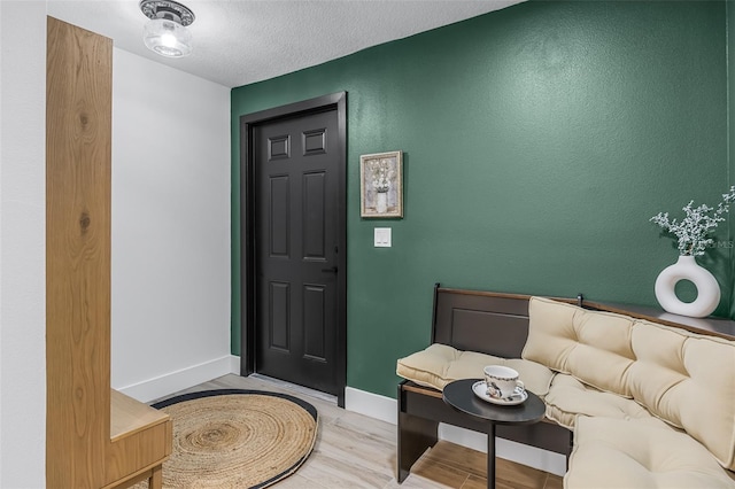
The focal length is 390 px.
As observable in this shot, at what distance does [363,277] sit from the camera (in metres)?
2.81

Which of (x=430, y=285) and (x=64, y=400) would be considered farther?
(x=430, y=285)

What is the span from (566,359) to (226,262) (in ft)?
9.35

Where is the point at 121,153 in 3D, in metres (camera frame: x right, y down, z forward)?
(-1.79, -0.66, 2.80)

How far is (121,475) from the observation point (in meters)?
1.33

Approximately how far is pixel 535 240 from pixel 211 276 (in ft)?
8.74

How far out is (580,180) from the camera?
2057mm

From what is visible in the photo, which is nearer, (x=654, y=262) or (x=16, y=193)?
(x=16, y=193)

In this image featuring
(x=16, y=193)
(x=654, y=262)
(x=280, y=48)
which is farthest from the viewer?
(x=280, y=48)

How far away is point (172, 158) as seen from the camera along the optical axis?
10.2ft

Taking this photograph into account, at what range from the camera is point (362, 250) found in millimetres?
2818

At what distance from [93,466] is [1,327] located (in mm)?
624

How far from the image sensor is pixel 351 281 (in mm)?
2875

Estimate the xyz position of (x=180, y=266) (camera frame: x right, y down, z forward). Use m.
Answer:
(-1.55, 0.19, 3.19)

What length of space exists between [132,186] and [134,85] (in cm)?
75

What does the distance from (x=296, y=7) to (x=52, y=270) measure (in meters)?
1.89

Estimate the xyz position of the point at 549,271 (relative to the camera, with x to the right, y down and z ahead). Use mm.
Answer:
(1017, 151, 2152)

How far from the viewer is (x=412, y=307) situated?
2.61 m

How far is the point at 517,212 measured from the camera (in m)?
2.24

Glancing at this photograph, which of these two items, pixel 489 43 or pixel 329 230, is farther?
pixel 329 230

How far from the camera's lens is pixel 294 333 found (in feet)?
10.6

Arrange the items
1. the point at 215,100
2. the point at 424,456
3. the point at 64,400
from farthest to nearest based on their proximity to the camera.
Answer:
the point at 215,100 > the point at 424,456 > the point at 64,400

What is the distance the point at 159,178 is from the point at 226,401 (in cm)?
180
